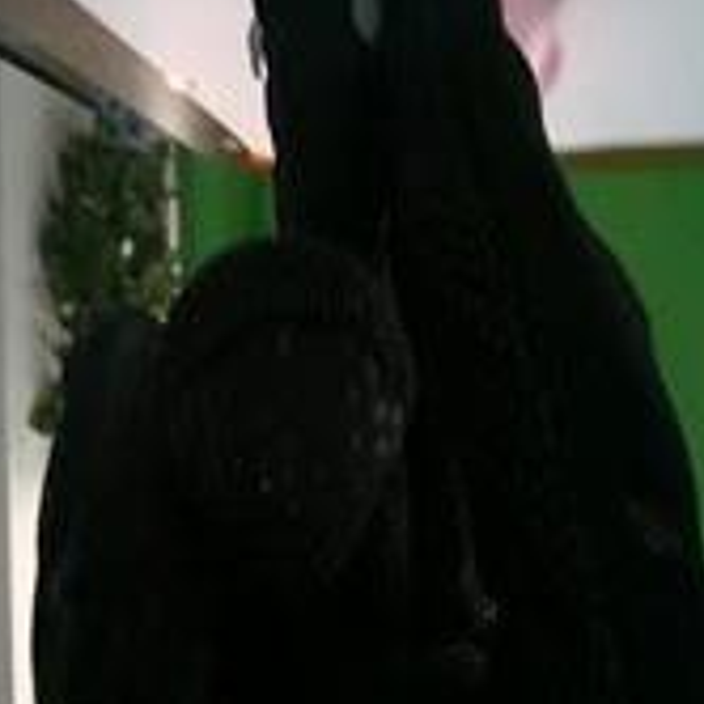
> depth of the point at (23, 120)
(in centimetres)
~248.6 centimetres
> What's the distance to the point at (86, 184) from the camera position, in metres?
~2.694 metres
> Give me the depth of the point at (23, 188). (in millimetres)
~2491 millimetres
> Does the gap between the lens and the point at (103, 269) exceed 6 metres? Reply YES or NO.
NO
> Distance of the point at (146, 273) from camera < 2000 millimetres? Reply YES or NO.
NO
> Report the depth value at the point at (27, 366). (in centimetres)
~252.6 centimetres
